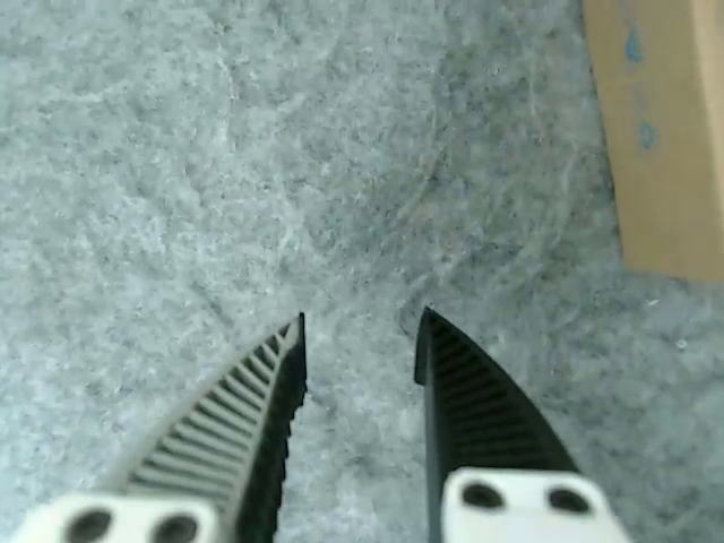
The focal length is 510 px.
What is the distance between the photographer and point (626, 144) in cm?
13.9

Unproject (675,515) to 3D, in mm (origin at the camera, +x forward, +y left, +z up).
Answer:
(161, -100, -76)

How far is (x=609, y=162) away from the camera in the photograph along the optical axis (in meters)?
0.151

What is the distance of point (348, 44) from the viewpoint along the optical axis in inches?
5.96

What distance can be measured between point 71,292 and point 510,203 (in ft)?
0.463

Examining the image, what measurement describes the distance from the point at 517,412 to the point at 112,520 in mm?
69

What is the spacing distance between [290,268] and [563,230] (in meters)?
0.084

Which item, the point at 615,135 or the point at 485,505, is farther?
the point at 615,135

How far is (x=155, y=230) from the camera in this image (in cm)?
16.1

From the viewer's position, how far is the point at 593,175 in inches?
5.97

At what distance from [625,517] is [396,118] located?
144 mm

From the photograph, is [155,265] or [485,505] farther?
[155,265]

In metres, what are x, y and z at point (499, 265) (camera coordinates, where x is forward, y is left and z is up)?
(0.155, -0.042, 0.003)

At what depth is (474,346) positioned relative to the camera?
0.118 m

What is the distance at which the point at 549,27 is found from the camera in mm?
148

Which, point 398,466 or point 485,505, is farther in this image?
point 398,466

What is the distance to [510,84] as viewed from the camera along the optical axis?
150 mm

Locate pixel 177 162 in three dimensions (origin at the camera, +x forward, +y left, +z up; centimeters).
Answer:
(15.8, 5.7, 3.5)

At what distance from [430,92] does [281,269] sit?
0.230ft

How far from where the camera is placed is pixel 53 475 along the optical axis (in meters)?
0.172

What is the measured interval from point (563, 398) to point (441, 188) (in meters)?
0.075
